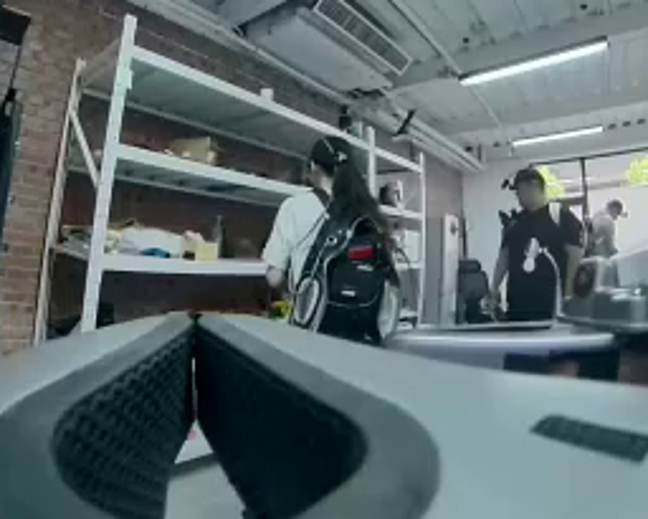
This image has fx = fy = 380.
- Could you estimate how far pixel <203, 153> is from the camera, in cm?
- About 171.1 centimeters.
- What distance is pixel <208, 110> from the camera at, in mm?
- About 1906 millimeters.
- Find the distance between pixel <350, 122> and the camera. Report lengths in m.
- About 2.654 meters.
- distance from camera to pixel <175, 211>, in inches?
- About 84.4 inches.
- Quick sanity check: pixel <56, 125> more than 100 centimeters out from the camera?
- Yes.
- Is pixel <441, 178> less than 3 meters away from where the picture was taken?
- No.
